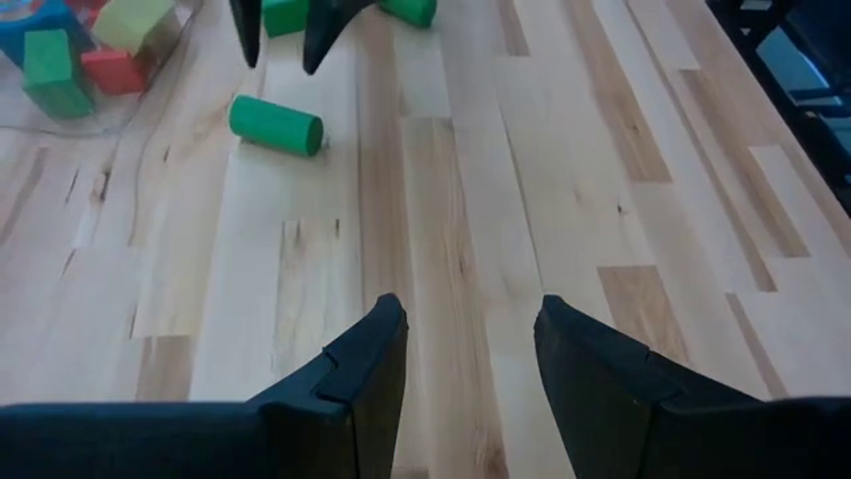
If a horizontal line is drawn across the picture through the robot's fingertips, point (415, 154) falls above it.
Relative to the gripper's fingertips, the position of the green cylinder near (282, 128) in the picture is higher.
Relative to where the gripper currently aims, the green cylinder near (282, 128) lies 116 millimetres left and 28 millimetres up.
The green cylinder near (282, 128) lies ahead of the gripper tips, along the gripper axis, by 219 millimetres.
